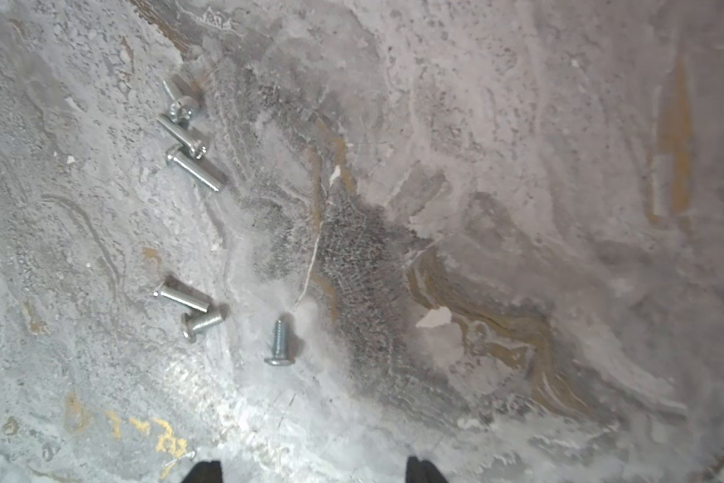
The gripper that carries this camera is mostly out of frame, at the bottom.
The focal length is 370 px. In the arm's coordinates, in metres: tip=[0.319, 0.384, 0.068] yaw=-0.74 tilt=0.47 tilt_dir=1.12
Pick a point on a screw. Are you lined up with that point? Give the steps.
Screw: at (280, 349)
Where the gripper would land: (338, 404)
Error right in the image ≈ -0.021 m
Error up in the image ≈ 0.020 m
Image right, in the arm's axes = (cos(yaw), sin(yaw)) = (cos(-0.74), sin(-0.74)) = (0.738, -0.674)
Image up, in the arm's axes = (-sin(yaw), cos(yaw)) = (0.674, 0.738)
Move = error right × image right + error up × image up = -0.021 × (0.738, -0.674) + 0.020 × (0.674, 0.738) = (-0.002, 0.029) m
Goal = tip + move = (0.319, 0.384) + (-0.002, 0.029) = (0.317, 0.413) m
Distance to move = √((-0.002)² + 0.029²) = 0.029 m
Lined up (within 0.02 m)? 0.029 ≥ 0.02, so no
